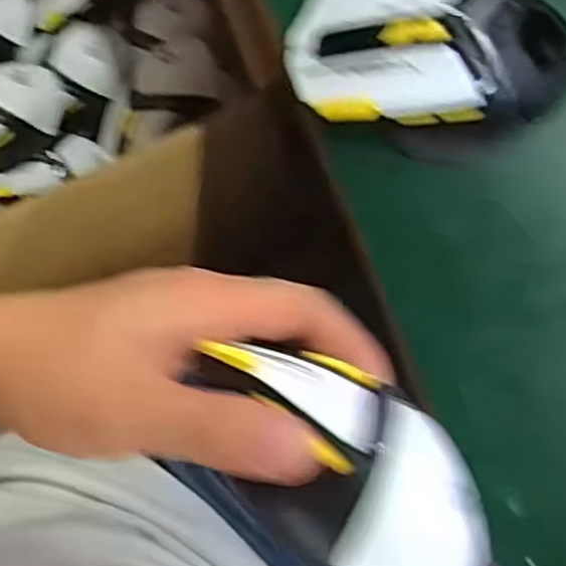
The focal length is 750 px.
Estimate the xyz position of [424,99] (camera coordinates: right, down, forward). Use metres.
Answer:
(0.056, -0.073, 0.322)

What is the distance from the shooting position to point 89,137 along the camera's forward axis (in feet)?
2.086

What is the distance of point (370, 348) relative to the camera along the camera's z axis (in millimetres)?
291

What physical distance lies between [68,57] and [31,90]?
4.0 cm

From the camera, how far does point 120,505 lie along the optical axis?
1.325 ft

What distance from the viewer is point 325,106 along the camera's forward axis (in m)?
0.337

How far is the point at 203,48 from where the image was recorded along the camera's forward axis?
0.590 meters

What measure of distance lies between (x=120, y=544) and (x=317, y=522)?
18.4 centimetres

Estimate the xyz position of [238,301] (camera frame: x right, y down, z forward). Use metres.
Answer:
(-0.016, 0.007, 0.268)

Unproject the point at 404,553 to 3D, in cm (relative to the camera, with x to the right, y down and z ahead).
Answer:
(3.7, 8.4, 23.0)

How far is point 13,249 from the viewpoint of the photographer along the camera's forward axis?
492mm

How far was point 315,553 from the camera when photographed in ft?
0.742

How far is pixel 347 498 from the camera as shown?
0.228 meters

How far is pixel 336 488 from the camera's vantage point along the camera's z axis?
231mm

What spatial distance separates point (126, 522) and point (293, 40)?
0.256 meters
